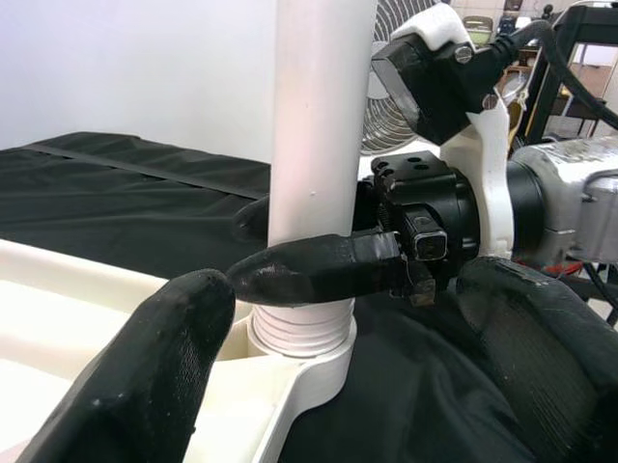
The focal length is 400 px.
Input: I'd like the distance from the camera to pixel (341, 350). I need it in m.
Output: about 0.188 metres
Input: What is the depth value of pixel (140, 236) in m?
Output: about 0.322 metres
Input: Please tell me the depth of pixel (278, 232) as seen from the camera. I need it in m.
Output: about 0.166 metres
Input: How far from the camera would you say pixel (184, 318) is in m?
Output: about 0.073 metres
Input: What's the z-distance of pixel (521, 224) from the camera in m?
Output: about 0.166 metres
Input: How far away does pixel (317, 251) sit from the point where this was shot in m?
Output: about 0.146 metres
